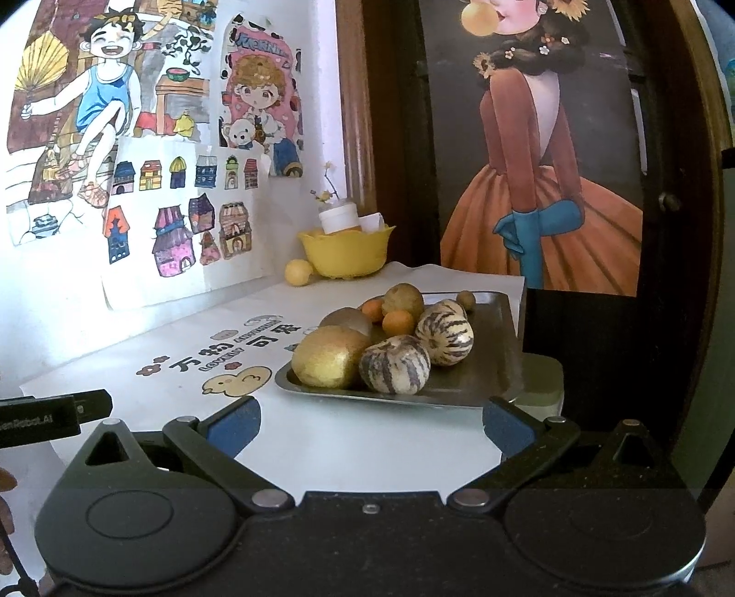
Measured in 3D, the distance from the surface at (87, 425) to the surface at (502, 239) is 0.967 metres.
Between the surface at (143, 399) and the surface at (363, 137), the one closer to the camera is the surface at (143, 399).
The surface at (363, 137) and the surface at (554, 162) are 0.507 metres apart.
The surface at (554, 162) has a depth from the camera of 0.757 metres.
In the real scene, the surface at (526, 135) and the surface at (397, 53) are separated by 0.468 metres, point to point.
The distance between the camera and the surface at (526, 135) comes out to 0.766 metres.
The range from the camera to the surface at (87, 425) is 0.218 metres.
Along the camera's viewing axis, the surface at (397, 53) is 0.830 metres out.
